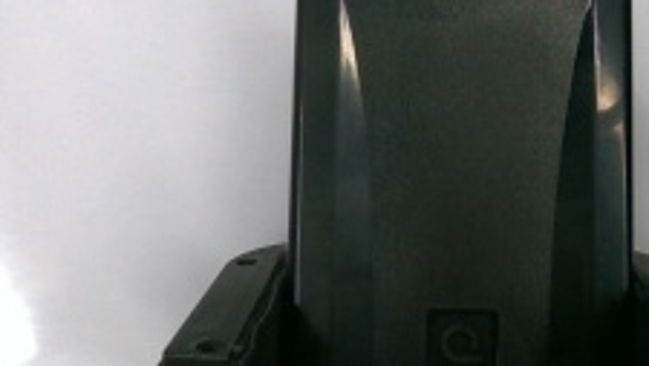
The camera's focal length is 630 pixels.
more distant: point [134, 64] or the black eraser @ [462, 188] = point [134, 64]
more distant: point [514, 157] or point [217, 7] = point [217, 7]
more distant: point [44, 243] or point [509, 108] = point [44, 243]
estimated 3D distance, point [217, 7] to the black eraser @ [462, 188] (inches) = 2.6
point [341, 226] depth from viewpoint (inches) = 3.1
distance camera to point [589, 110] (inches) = 3.1
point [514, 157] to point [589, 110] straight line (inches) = 0.5
